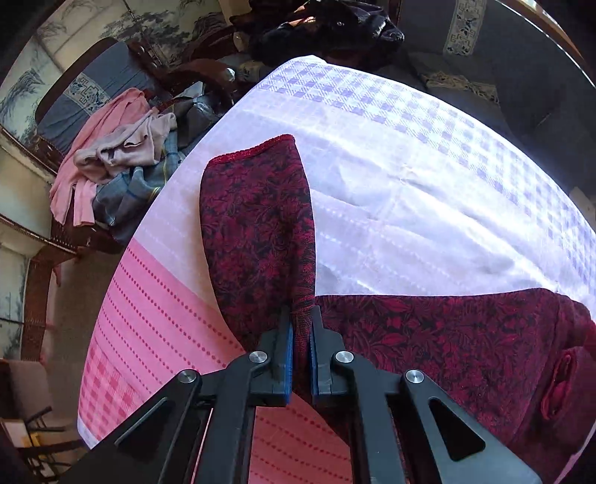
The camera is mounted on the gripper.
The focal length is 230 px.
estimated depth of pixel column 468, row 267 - 5.9 inches
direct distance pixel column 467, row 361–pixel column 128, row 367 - 11.9 inches
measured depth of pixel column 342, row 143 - 7.7 inches
